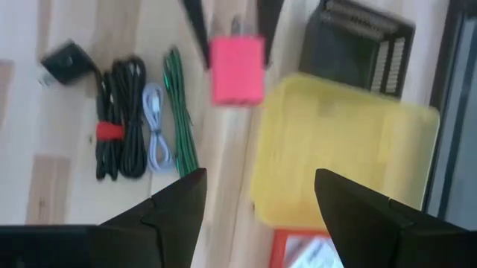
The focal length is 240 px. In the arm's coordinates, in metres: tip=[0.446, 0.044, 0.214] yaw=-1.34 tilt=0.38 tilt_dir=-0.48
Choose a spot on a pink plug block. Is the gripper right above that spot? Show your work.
Pink plug block: at (237, 59)
Spot straight below the gripper: (204, 136)
Offset right in the picture ≈ 0.000 m
Offset up in the picture ≈ 0.062 m
Picture right, in the arm's axes = (cos(yaw), sin(yaw)) = (cos(-1.34), sin(-1.34)) = (0.229, -0.973)
Picture up, in the arm's axes = (-sin(yaw), cos(yaw)) = (0.973, 0.229)
Move = offset right × picture right + offset up × picture up = 0.000 × (0.229, -0.973) + 0.062 × (0.973, 0.229) = (0.060, 0.014) m
Goal = tip + move = (0.446, 0.044) + (0.060, 0.014) = (0.506, 0.058) m
Length of the move = √(0.060² + 0.014²) = 0.062 m
Lined up (within 0.02 m)? 0.062 ≥ 0.02, so no
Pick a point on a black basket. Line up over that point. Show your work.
Black basket: at (358, 40)
Spot straight below the gripper: (204, 136)
Offset right in the picture ≈ 0.243 m
Offset up in the picture ≈ 0.146 m
Picture right, in the arm's axes = (cos(yaw), sin(yaw)) = (cos(-1.34), sin(-1.34)) = (0.229, -0.973)
Picture up, in the arm's axes = (-sin(yaw), cos(yaw)) = (0.973, 0.229)
Move = offset right × picture right + offset up × picture up = 0.243 × (0.229, -0.973) + 0.146 × (0.973, 0.229) = (0.198, -0.203) m
Goal = tip + move = (0.446, 0.044) + (0.198, -0.203) = (0.644, -0.159) m
Length of the move = √(0.198² + (-0.203)²) = 0.284 m
Lined up already (within 0.02 m)? 0.284 ≥ 0.02, so no
